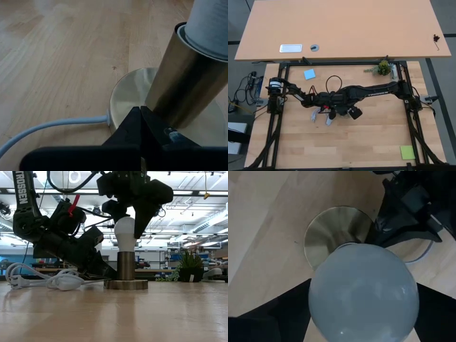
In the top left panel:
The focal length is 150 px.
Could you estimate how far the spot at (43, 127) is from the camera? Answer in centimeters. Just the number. 13.9
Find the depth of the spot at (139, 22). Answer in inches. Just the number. 12.5
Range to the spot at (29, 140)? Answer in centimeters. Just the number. 13.4
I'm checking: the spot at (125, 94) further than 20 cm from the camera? No.
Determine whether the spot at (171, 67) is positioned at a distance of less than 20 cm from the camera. Yes.
